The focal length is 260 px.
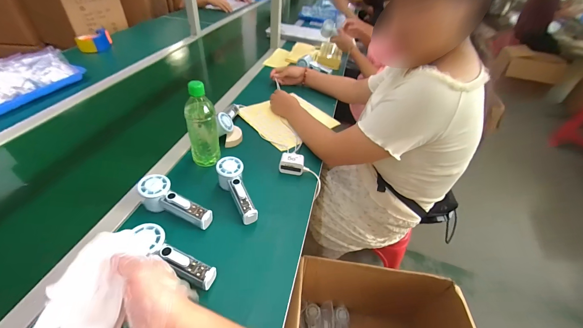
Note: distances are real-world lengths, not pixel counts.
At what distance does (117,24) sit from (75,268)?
178.1cm

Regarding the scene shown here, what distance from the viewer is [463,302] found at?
29.40 inches

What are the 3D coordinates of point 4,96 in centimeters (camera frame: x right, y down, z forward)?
(-81.2, -19.0, 72.4)

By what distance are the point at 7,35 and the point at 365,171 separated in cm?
211.9

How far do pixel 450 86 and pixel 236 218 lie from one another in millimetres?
489

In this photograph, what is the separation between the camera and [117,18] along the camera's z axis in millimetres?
1563

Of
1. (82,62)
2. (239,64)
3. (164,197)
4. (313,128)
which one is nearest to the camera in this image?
(164,197)

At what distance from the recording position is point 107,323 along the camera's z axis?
1.011 feet

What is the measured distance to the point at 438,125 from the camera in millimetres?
508

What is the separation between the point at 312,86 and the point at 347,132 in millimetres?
405

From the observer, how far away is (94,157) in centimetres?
91.5

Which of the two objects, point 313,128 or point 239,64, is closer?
point 313,128

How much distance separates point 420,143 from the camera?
1.748 feet

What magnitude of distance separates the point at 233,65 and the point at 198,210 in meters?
1.905

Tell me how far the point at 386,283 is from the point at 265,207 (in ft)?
2.393

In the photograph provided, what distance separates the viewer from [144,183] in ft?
1.621

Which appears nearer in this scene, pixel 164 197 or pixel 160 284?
pixel 160 284

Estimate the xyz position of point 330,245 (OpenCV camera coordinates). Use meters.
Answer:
(0.131, 0.273, 0.856)

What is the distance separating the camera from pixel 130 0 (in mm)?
1730

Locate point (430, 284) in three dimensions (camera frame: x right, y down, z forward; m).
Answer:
(0.464, 0.401, 0.853)

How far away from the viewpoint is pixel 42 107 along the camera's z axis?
30.03 inches

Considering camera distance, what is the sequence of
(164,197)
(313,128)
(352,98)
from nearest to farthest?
(164,197), (313,128), (352,98)

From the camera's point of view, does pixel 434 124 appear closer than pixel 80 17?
Yes
